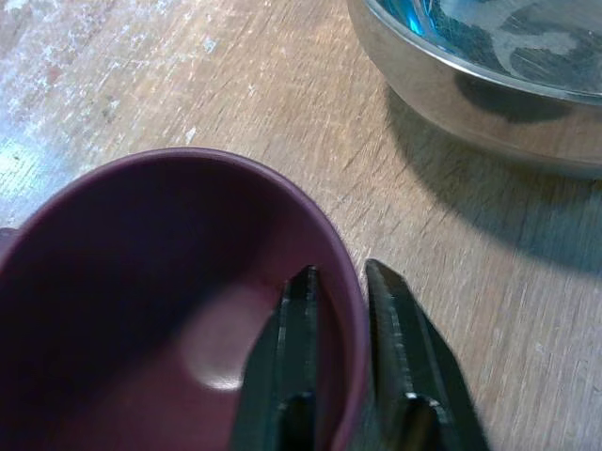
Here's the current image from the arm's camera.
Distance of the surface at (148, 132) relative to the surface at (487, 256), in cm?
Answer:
16.8 centimeters
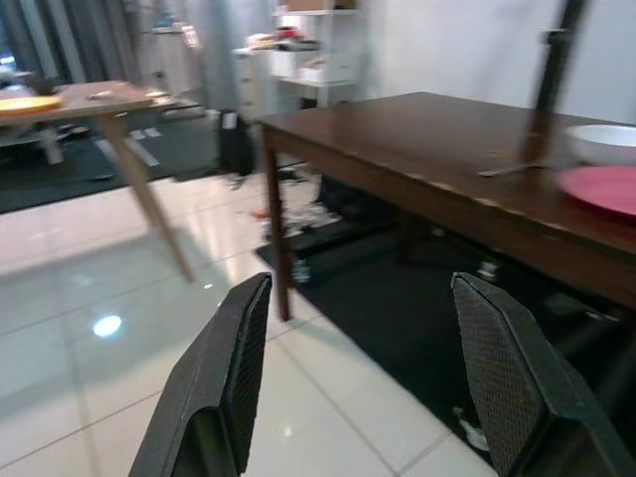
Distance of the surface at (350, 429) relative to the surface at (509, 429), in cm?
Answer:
103.3 centimeters
